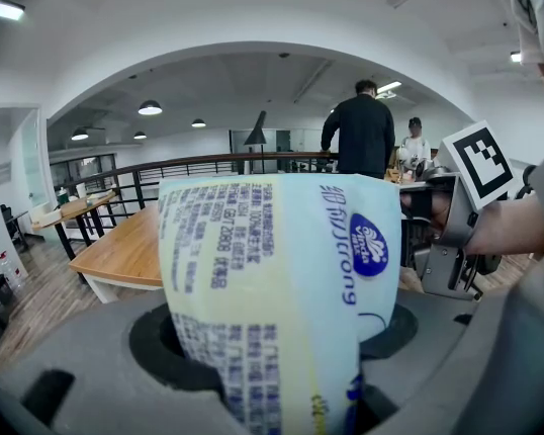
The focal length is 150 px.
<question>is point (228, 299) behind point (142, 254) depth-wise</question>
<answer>No.</answer>
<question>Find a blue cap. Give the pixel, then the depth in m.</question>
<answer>This image doesn't seem to have a blue cap in it.</answer>
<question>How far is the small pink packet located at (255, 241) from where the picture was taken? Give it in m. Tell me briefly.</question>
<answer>I can't find the small pink packet in this picture.</answer>
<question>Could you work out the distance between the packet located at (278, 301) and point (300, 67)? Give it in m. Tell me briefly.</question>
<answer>I'd say 5.095 metres.</answer>
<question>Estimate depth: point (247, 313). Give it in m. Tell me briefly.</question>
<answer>Its depth is about 0.052 metres.</answer>
